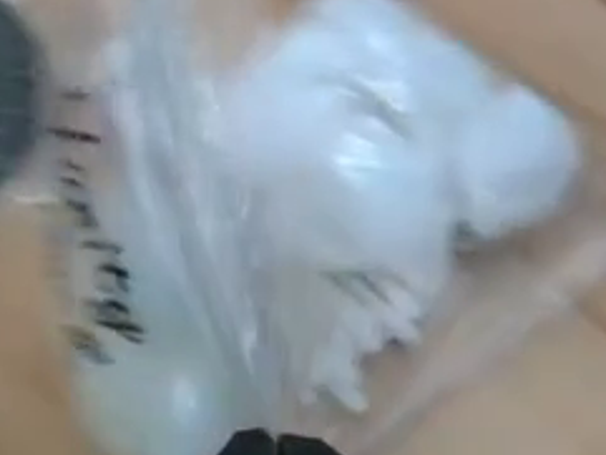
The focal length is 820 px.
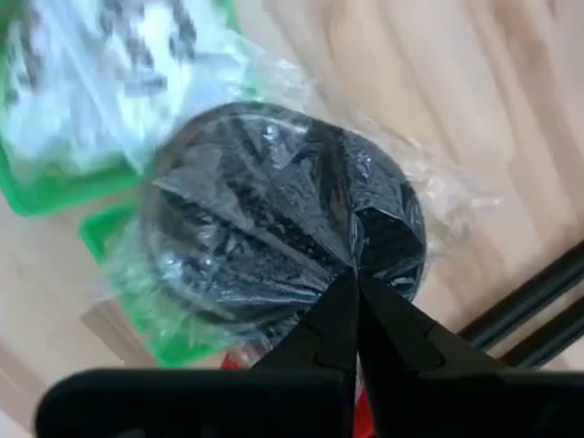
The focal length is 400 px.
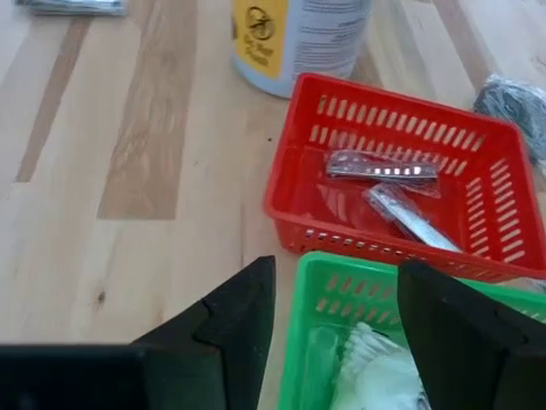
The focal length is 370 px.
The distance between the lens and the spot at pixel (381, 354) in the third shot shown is 18.2 centimetres.
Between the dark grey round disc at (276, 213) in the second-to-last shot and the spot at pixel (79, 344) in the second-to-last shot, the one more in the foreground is the dark grey round disc at (276, 213) in the second-to-last shot.
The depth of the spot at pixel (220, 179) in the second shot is 12.1 centimetres.
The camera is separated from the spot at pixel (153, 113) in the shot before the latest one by 18.4 centimetres.
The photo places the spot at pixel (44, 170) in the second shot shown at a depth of 23.2 centimetres.
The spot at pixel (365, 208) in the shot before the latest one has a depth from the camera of 11.3 centimetres.
